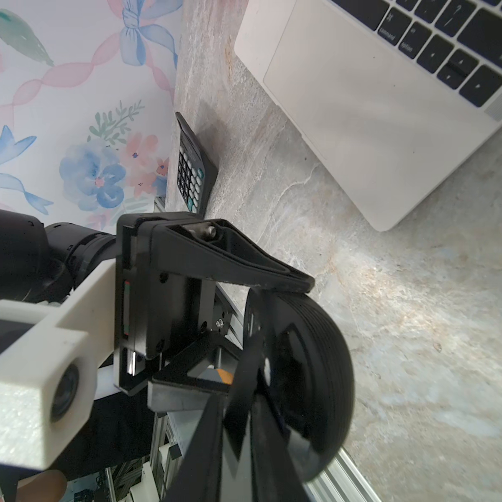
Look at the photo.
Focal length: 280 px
To avoid the laptop, the gripper should sidestep left.
On the horizontal axis of the image, the gripper is positioned relative to the keyboard at 470,49 on the left.
best vertical move in the frame to get away from the keyboard at 470,49: down
